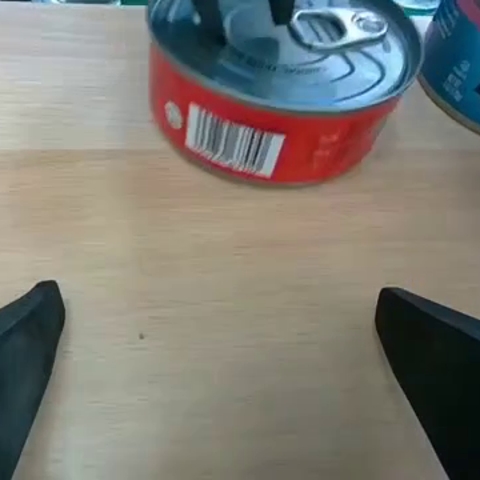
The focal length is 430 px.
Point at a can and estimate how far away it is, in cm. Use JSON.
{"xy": [278, 84], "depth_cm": 11.8}
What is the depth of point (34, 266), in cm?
11.2
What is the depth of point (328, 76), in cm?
12.2
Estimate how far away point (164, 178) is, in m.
0.132
